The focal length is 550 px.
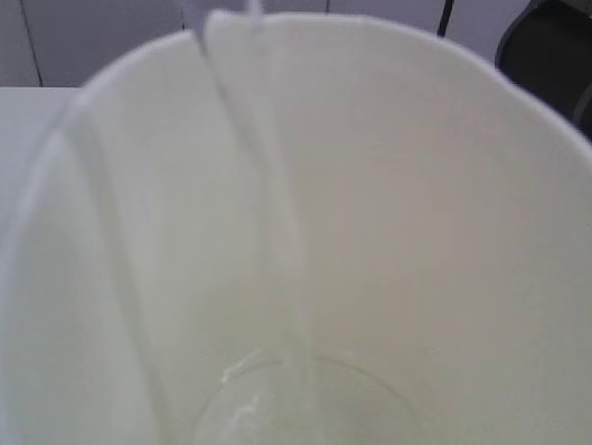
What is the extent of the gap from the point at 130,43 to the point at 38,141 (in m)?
1.181

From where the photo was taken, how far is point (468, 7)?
1.589 m

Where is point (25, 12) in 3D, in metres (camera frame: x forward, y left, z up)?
(1.494, 0.731, 0.566)

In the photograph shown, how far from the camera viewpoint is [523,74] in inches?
12.93

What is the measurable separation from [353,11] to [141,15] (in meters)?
0.625

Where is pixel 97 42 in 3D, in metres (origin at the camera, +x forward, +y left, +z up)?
(1.592, 0.571, 0.520)

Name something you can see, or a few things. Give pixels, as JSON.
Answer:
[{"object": "cup", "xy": [410, 255]}, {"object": "thin stream", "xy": [276, 198]}]

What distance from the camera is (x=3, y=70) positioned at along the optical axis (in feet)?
4.436

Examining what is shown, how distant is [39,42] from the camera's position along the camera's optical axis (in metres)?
1.538

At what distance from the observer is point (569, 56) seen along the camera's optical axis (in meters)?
0.313

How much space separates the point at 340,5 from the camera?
1.660 metres

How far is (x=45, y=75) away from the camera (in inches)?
62.84

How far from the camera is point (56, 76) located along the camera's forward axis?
1.610 m
